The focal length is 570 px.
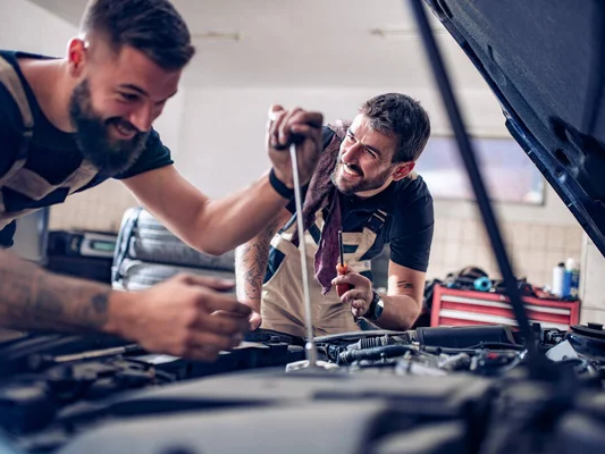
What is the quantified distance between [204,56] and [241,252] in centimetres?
393

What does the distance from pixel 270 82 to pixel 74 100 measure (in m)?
4.99

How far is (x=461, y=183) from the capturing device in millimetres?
5140

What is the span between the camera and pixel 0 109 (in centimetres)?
100

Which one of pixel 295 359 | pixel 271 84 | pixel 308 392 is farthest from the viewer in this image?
pixel 271 84

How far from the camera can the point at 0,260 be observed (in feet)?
2.67

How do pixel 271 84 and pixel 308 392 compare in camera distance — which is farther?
pixel 271 84

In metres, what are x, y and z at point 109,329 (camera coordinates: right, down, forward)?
(-0.27, 0.14, 0.79)

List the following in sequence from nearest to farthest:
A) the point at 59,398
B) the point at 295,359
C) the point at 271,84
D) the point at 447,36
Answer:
the point at 59,398
the point at 295,359
the point at 447,36
the point at 271,84

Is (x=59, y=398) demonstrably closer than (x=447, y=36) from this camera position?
Yes

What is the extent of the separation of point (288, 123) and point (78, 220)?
454cm

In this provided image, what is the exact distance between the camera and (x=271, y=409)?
0.52 metres

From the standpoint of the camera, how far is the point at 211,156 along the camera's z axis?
6.28m

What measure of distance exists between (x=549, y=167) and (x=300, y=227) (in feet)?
2.35

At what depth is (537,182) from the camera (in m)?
4.94

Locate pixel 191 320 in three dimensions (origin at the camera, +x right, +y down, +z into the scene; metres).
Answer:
(-0.15, 0.13, 0.77)

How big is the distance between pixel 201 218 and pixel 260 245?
15.1 inches

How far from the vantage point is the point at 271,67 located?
17.5 ft

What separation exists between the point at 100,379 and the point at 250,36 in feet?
13.5

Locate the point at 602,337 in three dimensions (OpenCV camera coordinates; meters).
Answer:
(0.60, 0.22, 1.16)

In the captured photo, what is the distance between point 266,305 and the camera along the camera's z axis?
1903 mm

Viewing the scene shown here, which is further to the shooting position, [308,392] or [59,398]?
[59,398]

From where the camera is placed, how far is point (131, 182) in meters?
1.35
